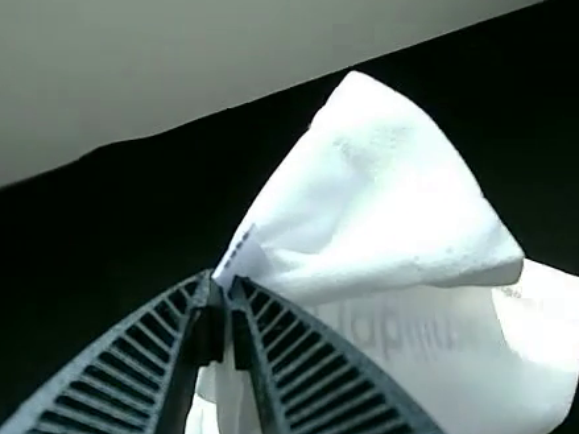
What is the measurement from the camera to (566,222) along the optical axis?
1.283 ft

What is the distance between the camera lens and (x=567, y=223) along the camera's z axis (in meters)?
0.390

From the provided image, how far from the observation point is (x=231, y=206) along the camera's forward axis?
0.477m

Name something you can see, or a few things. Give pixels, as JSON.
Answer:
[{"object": "white shirt", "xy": [396, 227]}]

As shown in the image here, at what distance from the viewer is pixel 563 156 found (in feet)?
1.375

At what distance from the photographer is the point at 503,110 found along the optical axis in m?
0.460

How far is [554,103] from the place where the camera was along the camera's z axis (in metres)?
0.447

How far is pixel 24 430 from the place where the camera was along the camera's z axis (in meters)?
0.084

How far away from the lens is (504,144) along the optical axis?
0.442m
